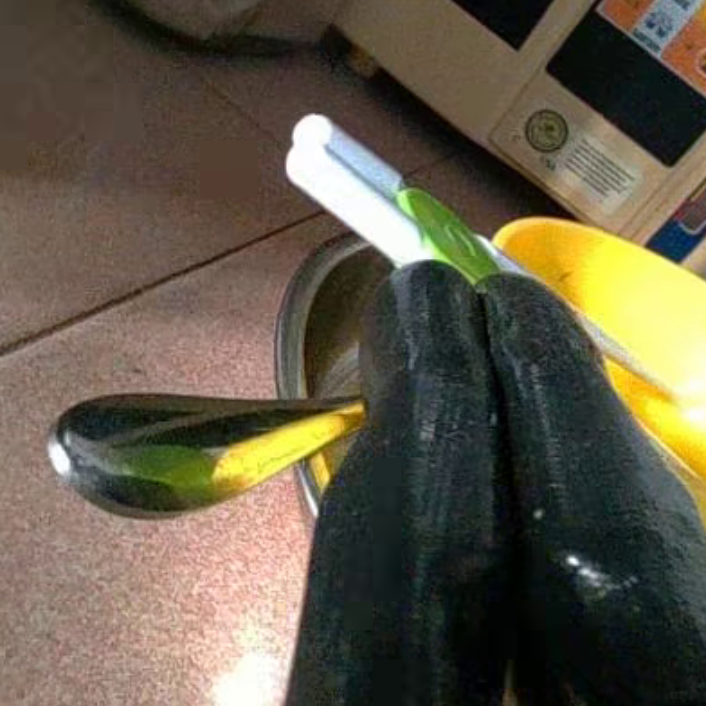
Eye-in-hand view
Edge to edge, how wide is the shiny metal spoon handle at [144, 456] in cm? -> Maybe 1.4 cm.
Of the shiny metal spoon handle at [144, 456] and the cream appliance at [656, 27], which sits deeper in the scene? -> That's the cream appliance.
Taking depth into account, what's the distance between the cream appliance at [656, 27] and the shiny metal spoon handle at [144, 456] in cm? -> Approximately 27.3 cm.
